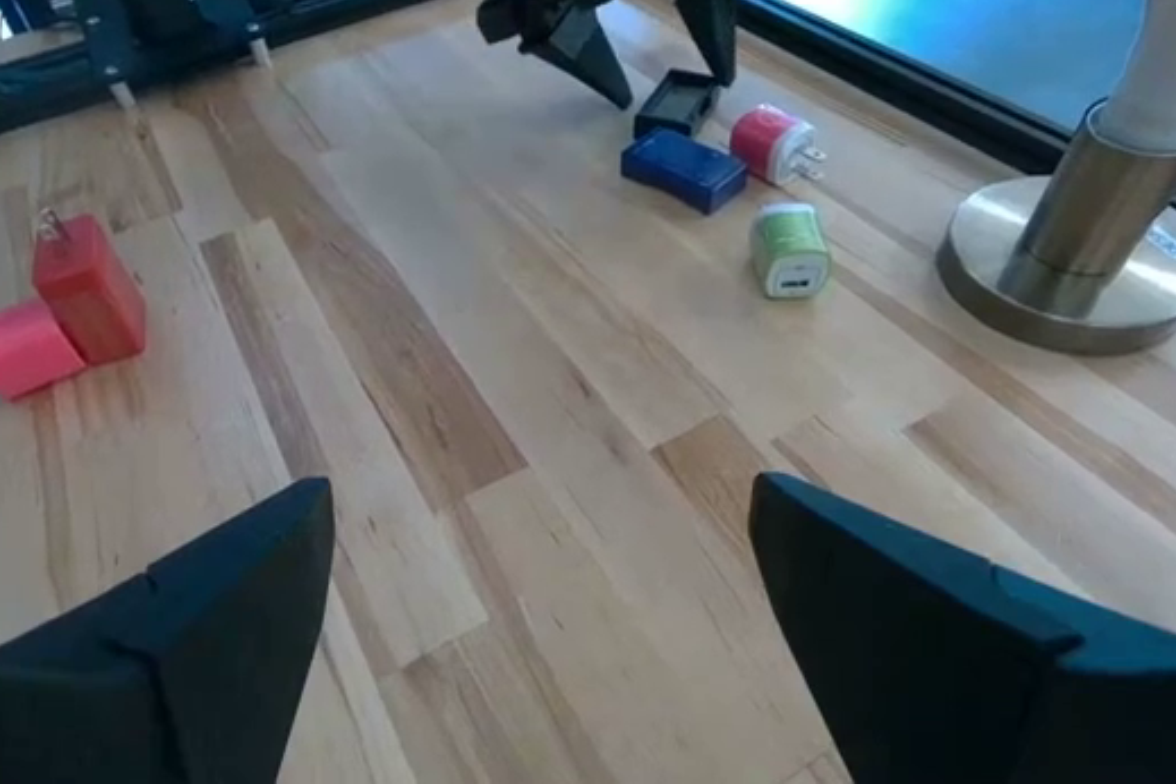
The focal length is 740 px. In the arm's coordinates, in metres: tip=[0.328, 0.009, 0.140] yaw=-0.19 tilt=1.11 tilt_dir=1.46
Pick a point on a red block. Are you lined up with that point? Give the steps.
Red block: pixel (82, 282)
Where the gripper would land, going straight down: (603, 777)
Gap right in the picture: about -0.210 m
Gap up in the picture: about 0.192 m
Picture right, in the arm's axes = (cos(yaw), sin(yaw)) = (cos(-0.19), sin(-0.19)) = (0.982, -0.189)
Picture up, in the arm's axes = (-sin(yaw), cos(yaw)) = (0.189, 0.982)
Move = gap right * picture right + gap up * picture up = -0.210 * (0.982, -0.189) + 0.192 * (0.189, 0.982) = (-0.170, 0.228) m
New position = tip + move = (0.328, 0.009) + (-0.170, 0.228) = (0.158, 0.237) m
Length of the move = sqrt((-0.170)^2 + 0.228^2) = 0.284 m
Lined up (within 0.02 m)? 0.284 >= 0.02, so no
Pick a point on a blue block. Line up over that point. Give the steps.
Blue block: pixel (667, 162)
Where the gripper would land, going straight down: (603, 777)
Gap right in the picture: about 0.065 m
Gap up in the picture: about 0.296 m
Picture right, in the arm's axes = (cos(yaw), sin(yaw)) = (cos(-0.19), sin(-0.19)) = (0.982, -0.189)
Picture up, in the arm's axes = (-sin(yaw), cos(yaw)) = (0.189, 0.982)
Move = gap right * picture right + gap up * picture up = 0.065 * (0.982, -0.189) + 0.296 * (0.189, 0.982) = (0.120, 0.278) m
New position = tip + move = (0.328, 0.009) + (0.120, 0.278) = (0.448, 0.287) m
Length of the move = sqrt(0.120^2 + 0.278^2) = 0.303 m
Lined up before the move (within 0.02 m)? 0.303 >= 0.02, so no
